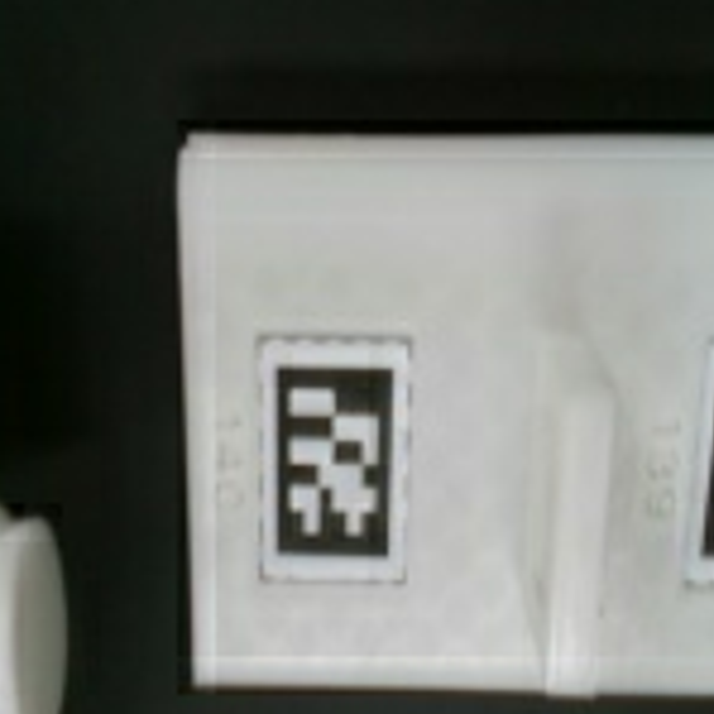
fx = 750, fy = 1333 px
How much distance separates the camera from point 26,505? Answer in centimeters. Reply in plain English. Answer: The z-distance from the camera to point 26,505 is 14.3 cm.
What depth does the camera see point 495,7 at? Answer in centimeters. Reply in plain English. Answer: In this image, the depth of point 495,7 is roughly 12.9 cm.
Find the distance between point 26,505 and point 285,457. Answer in centimeters. Reply in plain English. Answer: In the real scene, point 26,505 and point 285,457 are separated by 5.3 cm, point to point.
Can you tell how far point 486,323 is from the camera? Answer in centimeters. Reply in plain English. Answer: The range from the camera to point 486,323 is 12.5 cm.
Compute the norm of the vector from point 495,7 to point 69,208. Answer in centimeters. Reply in plain English. Answer: The Euclidean distance from point 495,7 to point 69,208 measures 7.7 cm.
which is nearer, point 16,534 or point 117,682
Reply in plain English. Answer: Looking at point 16,534 and point 117,682, what sits nearer the lens is point 16,534.
Find the distance between point 69,208 and the camera. Answer in centimeters. Reply in plain English. Answer: Point 69,208 appears at a camera distance of 13.4 cm.
